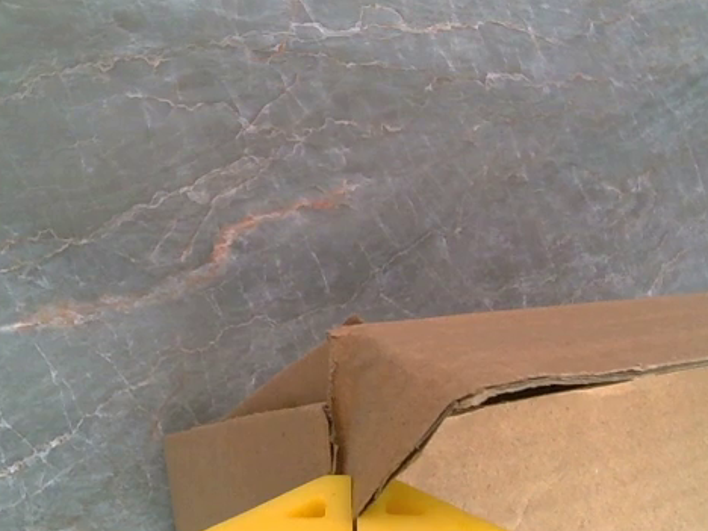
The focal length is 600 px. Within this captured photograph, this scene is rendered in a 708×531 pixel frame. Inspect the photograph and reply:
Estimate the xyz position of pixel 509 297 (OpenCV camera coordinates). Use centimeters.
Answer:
(9.1, 1.9, 35.0)

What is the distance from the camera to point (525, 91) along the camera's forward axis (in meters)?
0.40

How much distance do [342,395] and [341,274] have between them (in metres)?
0.20

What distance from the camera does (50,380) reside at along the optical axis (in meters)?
0.23

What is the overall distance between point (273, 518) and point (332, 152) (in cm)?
26.3

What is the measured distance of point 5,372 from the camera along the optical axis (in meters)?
0.23

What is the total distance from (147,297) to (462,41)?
0.854 ft

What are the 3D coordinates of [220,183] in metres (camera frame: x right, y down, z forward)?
(-0.064, -0.039, 0.287)

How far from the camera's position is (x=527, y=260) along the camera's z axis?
1.194 feet

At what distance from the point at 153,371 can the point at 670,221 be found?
0.38 metres

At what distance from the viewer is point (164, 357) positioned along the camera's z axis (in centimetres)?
25.4

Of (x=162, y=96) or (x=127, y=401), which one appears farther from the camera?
(x=162, y=96)

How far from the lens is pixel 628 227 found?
1.362 feet

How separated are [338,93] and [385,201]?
0.07 metres

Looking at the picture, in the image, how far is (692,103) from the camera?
493mm

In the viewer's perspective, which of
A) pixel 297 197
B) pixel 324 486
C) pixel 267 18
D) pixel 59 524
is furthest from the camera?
pixel 267 18

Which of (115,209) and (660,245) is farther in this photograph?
(660,245)

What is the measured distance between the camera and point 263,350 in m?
0.28

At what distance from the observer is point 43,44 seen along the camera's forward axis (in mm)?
267

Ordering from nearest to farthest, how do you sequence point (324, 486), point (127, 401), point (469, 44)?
1. point (324, 486)
2. point (127, 401)
3. point (469, 44)

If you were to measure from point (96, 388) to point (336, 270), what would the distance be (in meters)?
0.12

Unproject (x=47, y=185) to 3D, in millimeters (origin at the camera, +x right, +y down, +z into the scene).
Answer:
(-130, -34, 251)

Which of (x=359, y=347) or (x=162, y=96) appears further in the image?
(x=162, y=96)
